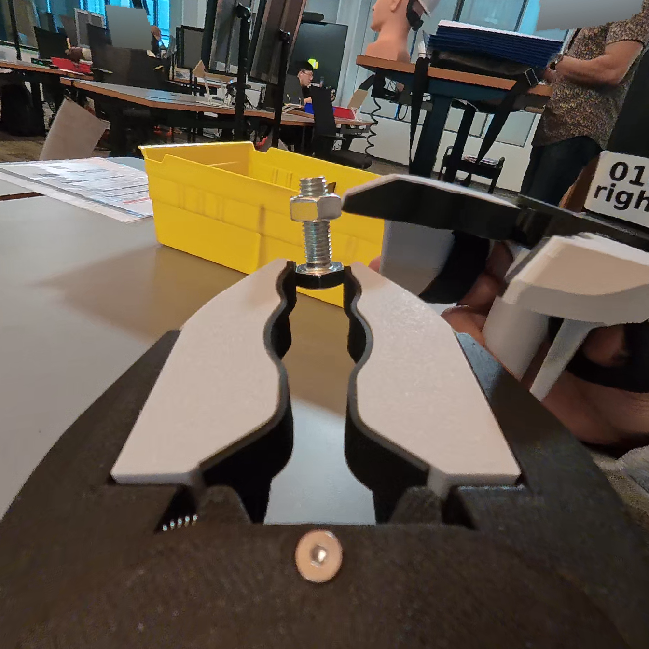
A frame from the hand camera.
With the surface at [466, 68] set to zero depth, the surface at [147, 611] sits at -133.4cm.
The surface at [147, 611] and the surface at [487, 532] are 4.5cm apart.
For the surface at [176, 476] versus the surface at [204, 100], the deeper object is the surface at [204, 100].
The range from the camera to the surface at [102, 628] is 4.7cm.
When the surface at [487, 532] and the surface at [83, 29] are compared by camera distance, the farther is the surface at [83, 29].
